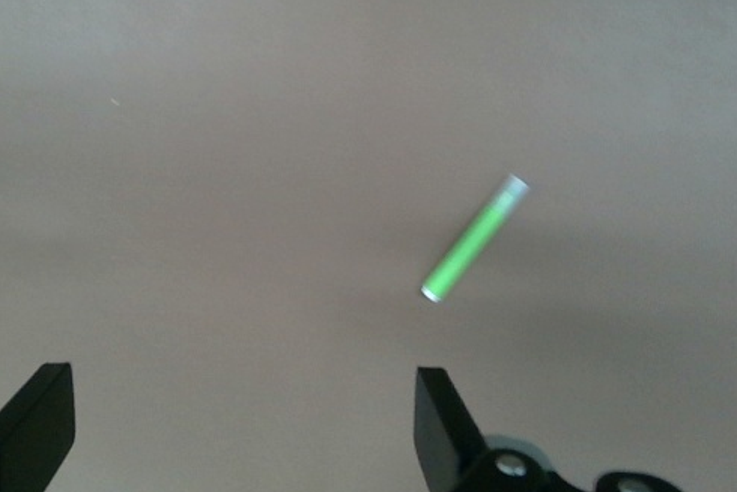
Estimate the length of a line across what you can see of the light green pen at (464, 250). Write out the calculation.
True size ≈ 13.2 cm
Edge pixels: (428, 296), (521, 180)
Size in the image = √((521 - 428)² + (296 - 180)²) = 149 px
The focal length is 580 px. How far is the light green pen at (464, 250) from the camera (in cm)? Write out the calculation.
Depth = focal length × true size / size in the image = 580 × 13.2 / 149 = 51.4 cm
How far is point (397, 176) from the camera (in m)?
0.520
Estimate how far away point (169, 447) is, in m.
0.573
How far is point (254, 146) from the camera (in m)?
0.524
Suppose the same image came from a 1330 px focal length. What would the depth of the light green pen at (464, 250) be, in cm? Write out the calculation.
Depth = focal length × true size / size in the image = 1330 × 13.2 / 149 = 117.8 cm
